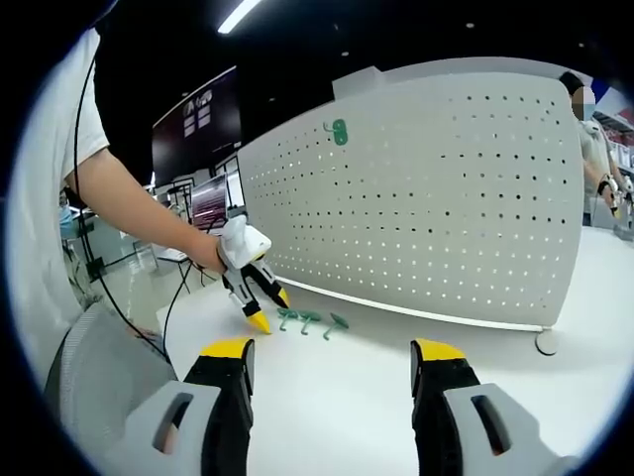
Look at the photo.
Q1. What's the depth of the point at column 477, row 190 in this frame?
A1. 21.3 cm

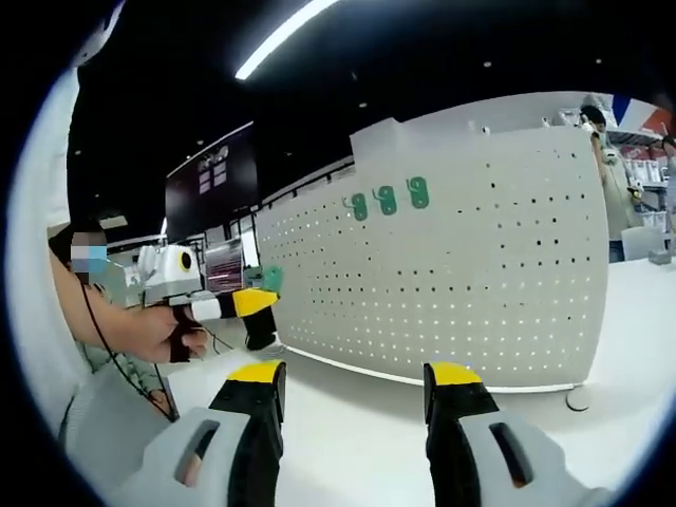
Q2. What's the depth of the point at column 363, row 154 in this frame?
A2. 292.0 cm

